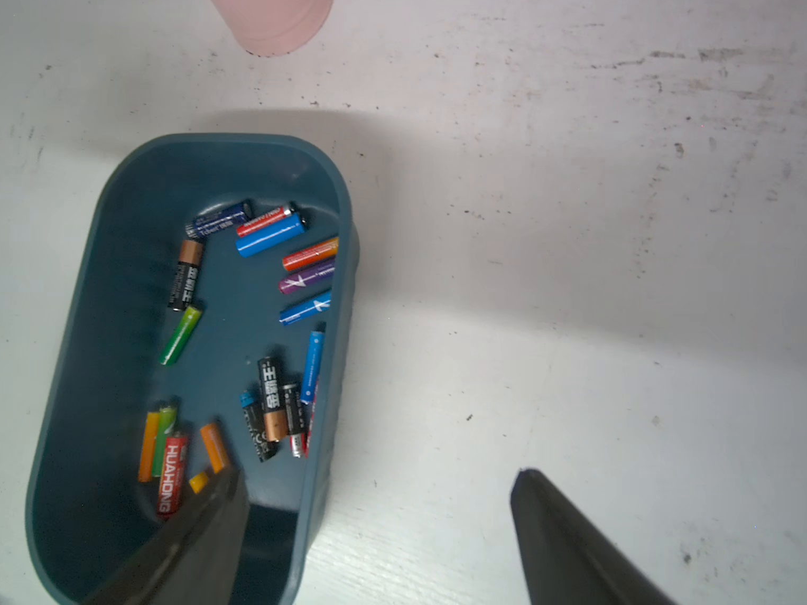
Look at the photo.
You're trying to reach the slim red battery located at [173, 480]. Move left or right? The answer is left.
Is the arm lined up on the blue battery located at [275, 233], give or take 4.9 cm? No.
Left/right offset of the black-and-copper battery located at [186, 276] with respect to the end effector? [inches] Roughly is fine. I'd say 5 in left.
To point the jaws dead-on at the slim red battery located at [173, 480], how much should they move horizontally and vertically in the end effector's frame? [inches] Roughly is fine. Shift 5 in left and 5 in down.
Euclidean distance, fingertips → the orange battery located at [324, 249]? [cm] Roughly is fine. About 16 cm straight-line.
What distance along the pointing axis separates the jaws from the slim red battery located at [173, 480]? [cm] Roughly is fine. Something like 9 cm.
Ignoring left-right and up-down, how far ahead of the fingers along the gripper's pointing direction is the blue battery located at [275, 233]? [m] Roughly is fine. Around 0.17 m forward.
